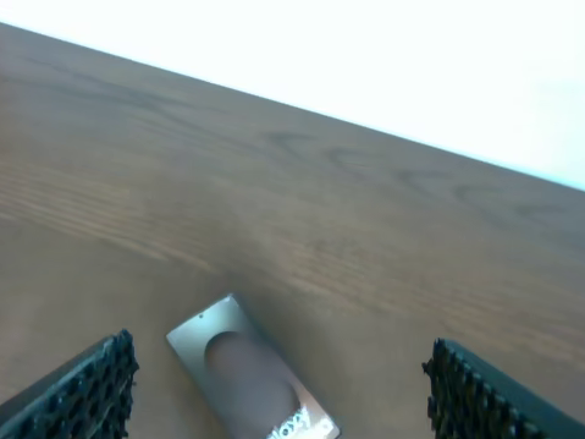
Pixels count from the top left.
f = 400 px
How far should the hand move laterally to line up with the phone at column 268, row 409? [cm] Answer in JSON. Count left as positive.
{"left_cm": 1.9}
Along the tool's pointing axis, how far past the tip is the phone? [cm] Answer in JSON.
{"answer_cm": 16.0}
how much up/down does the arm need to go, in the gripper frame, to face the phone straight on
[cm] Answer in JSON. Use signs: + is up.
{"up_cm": -21.8}
